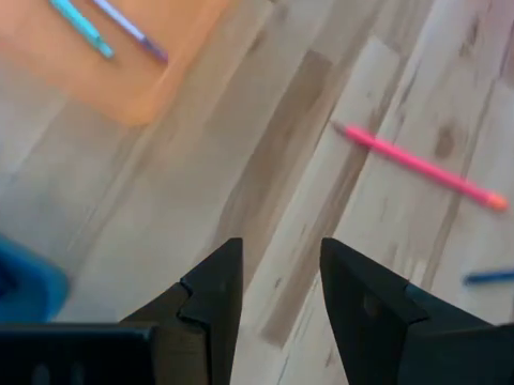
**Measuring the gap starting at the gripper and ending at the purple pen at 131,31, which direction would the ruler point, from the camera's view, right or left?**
Left.

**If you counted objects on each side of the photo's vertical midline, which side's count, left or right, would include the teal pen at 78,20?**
Left.

